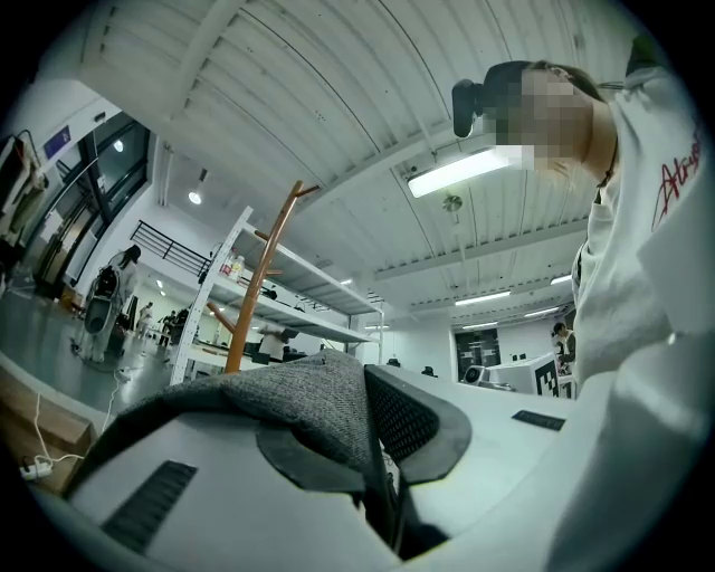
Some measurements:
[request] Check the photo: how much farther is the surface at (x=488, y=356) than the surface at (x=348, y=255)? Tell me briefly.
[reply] Estimated 1.56 metres.
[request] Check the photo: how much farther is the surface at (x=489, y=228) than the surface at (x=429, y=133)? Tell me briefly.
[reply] Estimated 0.94 metres.
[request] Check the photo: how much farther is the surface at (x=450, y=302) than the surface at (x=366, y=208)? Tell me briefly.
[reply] Estimated 2.05 metres.
